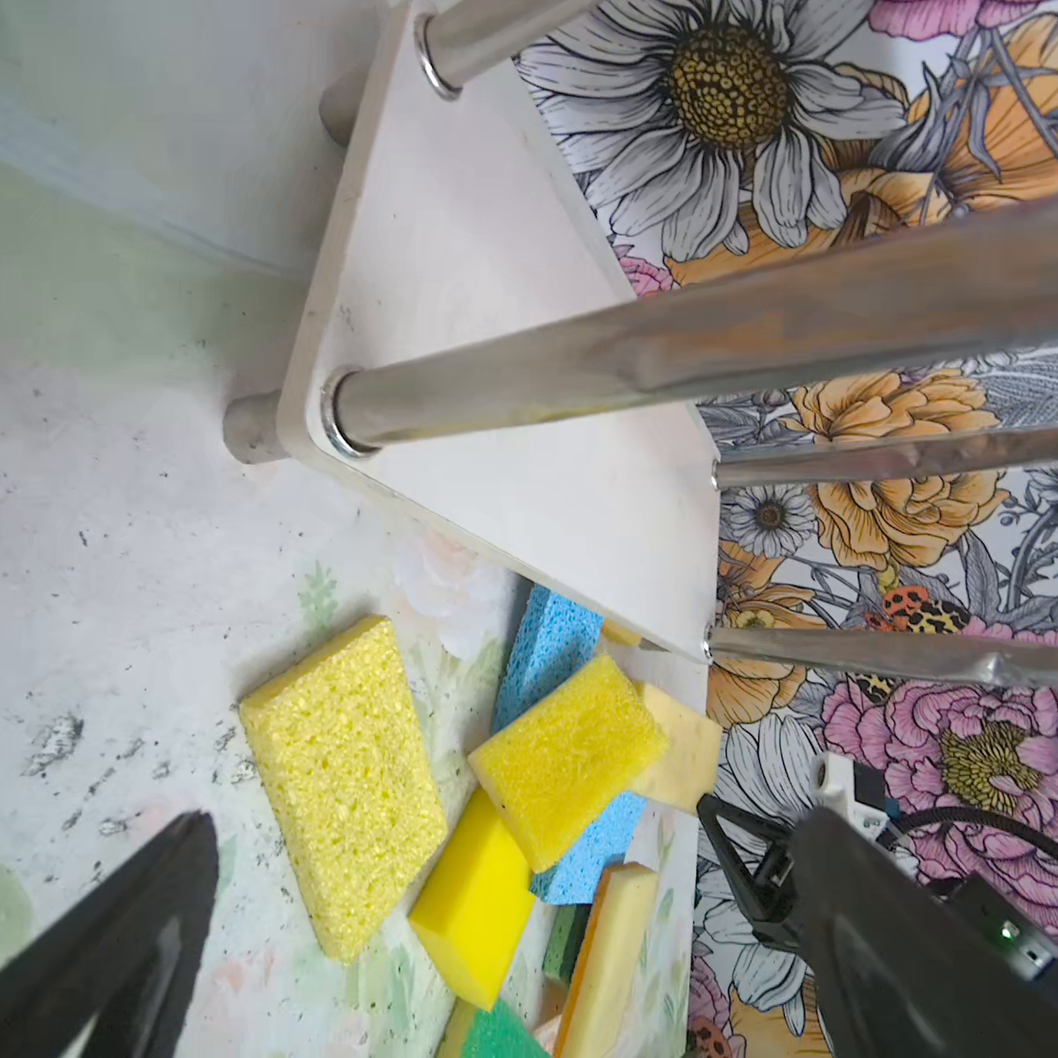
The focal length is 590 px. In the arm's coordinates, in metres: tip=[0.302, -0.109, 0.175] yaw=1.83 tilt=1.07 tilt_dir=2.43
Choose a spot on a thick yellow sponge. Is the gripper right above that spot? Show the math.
Thick yellow sponge: pixel (327, 721)
Where the gripper would land: (70, 697)
Error right in the image ≈ 0.088 m
Error up in the image ≈ -0.026 m
Image right, in the arm's axes = (cos(yaw), sin(yaw)) = (cos(1.83), sin(1.83)) = (-0.256, 0.967)
Image up, in the arm's axes = (-sin(yaw), cos(yaw)) = (-0.967, -0.256)
Move = error right * image right + error up * image up = 0.088 * (-0.256, 0.967) + (-0.026) * (-0.967, -0.256) = (0.003, 0.092) m
Target = tip + move = (0.302, -0.109) + (0.003, 0.092) = (0.305, -0.017) m
Length of the move = sqrt(0.003^2 + 0.092^2) = 0.092 m
Lined up (within 0.02 m)? 0.092 >= 0.02, so no
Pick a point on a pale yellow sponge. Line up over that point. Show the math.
Pale yellow sponge: pixel (680, 777)
Where the gripper would land: (70, 697)
Error right in the image ≈ 0.392 m
Error up in the image ≈ -0.130 m
Image right, in the arm's axes = (cos(yaw), sin(yaw)) = (cos(1.83), sin(1.83)) = (-0.256, 0.967)
Image up, in the arm's axes = (-sin(yaw), cos(yaw)) = (-0.967, -0.256)
Move = error right * image right + error up * image up = 0.392 * (-0.256, 0.967) + (-0.130) * (-0.967, -0.256) = (0.025, 0.412) m
Target = tip + move = (0.302, -0.109) + (0.025, 0.412) = (0.327, 0.303) m
Length of the move = sqrt(0.025^2 + 0.412^2) = 0.413 m
Lined up already (within 0.02 m)? 0.413 >= 0.02, so no
